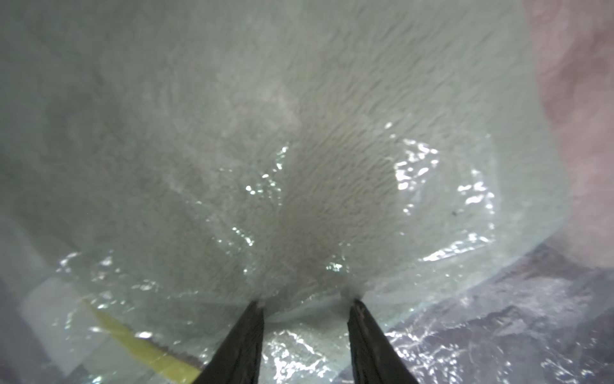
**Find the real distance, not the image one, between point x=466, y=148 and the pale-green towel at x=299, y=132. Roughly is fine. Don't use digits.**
Two inches.

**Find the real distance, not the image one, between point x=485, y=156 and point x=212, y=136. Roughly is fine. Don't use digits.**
Three inches.

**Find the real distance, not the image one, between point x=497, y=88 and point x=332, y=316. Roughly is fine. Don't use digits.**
Four inches.

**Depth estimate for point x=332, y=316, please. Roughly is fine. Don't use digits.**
Four inches.

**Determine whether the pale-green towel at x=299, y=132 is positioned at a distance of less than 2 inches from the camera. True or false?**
False.

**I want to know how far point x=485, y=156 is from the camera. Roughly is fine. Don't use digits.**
Three inches.

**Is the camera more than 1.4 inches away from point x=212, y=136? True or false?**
True.

